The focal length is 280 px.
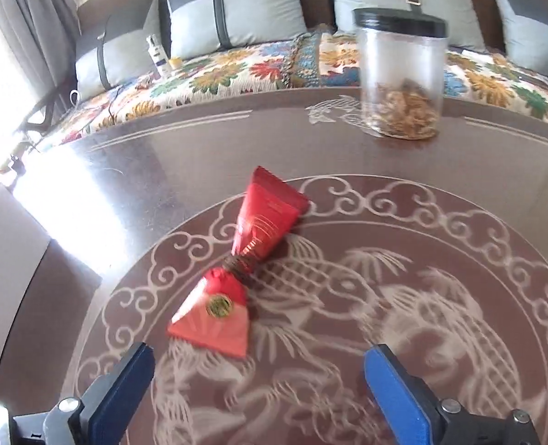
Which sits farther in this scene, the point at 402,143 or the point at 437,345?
the point at 402,143

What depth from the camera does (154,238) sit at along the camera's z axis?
0.230 m

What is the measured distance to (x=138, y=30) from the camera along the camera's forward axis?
0.985 meters

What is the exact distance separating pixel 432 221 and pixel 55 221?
1.432 ft

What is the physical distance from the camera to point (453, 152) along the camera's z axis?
229mm

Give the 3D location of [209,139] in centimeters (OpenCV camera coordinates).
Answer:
(-7.7, -10.4, 33.0)

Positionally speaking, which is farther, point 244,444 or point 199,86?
point 199,86

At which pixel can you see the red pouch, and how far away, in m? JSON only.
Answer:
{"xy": [239, 269], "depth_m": 0.167}

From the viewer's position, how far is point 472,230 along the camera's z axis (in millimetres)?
168

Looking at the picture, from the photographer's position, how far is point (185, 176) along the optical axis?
11.20 inches

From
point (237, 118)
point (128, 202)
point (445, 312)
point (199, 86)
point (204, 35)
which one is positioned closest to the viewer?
point (445, 312)

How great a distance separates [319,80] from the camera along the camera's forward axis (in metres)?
0.634

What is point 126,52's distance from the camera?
1.029 metres

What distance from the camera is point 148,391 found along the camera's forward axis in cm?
13.6

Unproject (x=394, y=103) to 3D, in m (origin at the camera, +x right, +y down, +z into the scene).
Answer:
(0.112, -0.114, 0.231)

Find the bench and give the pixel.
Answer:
(505, 173)

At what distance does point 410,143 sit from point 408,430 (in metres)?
0.249

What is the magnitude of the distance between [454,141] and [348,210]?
159 millimetres

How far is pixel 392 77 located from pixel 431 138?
0.249 feet
